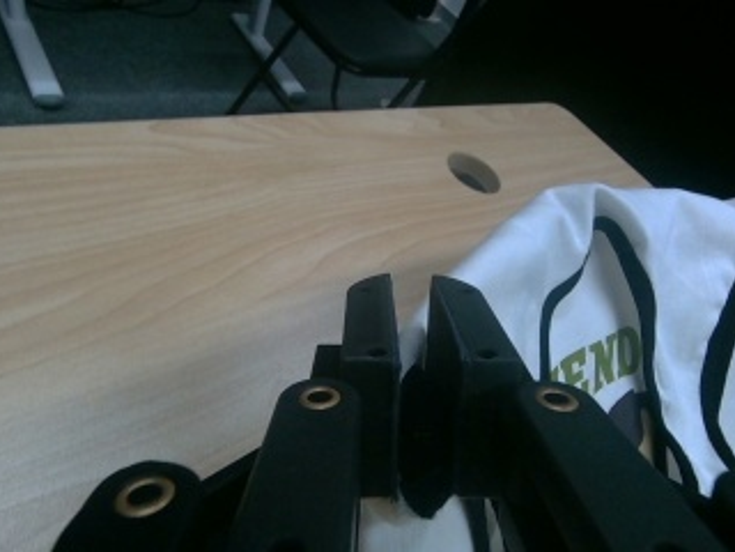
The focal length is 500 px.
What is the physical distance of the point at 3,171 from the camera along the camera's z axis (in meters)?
0.24

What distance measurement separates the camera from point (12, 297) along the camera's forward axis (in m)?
0.20

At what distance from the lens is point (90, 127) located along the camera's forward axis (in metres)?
0.28

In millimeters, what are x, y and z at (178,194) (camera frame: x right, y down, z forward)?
(-105, -45, 274)

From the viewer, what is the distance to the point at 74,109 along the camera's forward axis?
1.28 metres

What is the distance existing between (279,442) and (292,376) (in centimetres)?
17.0

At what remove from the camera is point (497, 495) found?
3.14 inches

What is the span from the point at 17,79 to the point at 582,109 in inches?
53.86

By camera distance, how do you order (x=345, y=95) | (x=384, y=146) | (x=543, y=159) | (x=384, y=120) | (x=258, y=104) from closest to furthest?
(x=384, y=146), (x=384, y=120), (x=543, y=159), (x=258, y=104), (x=345, y=95)

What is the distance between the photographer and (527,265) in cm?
17.0

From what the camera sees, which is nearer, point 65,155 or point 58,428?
point 58,428

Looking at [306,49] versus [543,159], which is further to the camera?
[306,49]

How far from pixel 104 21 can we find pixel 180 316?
175.8 cm

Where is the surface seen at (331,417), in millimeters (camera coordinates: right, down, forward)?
(-5, 19, 68)

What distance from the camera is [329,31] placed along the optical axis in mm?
1127

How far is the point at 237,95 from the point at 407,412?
5.485 feet

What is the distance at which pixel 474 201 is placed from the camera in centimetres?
38.4

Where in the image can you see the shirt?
[664,263]
